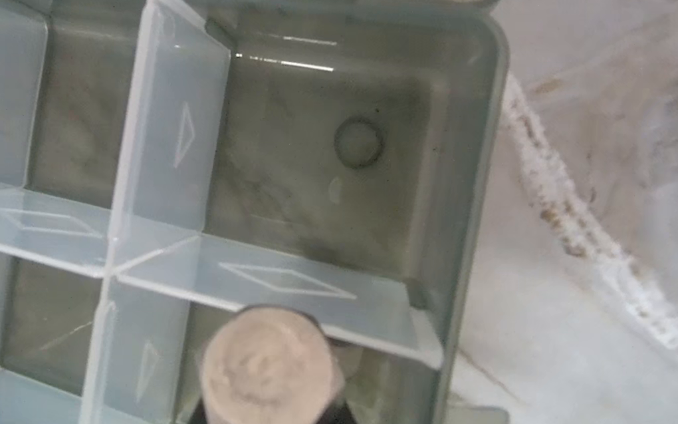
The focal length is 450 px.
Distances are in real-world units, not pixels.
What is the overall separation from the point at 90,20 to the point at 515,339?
0.566ft

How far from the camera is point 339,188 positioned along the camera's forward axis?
0.146m

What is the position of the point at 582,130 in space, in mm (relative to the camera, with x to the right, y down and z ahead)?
(70, -23, 142)

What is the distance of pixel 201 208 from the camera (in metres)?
0.143

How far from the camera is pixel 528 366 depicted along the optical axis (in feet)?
0.492

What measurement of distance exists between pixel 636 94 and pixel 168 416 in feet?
0.559

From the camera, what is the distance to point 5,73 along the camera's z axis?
13.0 centimetres

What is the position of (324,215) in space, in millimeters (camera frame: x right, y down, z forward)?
(-6, 1, 147)

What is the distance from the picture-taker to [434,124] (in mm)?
142

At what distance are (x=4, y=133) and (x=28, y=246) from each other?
0.203 feet

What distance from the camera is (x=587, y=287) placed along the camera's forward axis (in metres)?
0.146

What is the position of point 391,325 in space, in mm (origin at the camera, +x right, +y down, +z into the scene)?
(10, 23, 106)

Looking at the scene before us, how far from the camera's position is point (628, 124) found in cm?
14.1

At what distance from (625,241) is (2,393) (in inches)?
8.02

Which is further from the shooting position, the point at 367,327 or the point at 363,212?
the point at 363,212

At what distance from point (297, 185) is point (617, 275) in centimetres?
9.6

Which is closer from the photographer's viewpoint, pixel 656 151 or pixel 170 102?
pixel 170 102

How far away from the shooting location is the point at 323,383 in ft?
0.261

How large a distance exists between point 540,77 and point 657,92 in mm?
31

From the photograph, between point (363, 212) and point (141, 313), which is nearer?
point (141, 313)

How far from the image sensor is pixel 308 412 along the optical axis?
0.078 metres
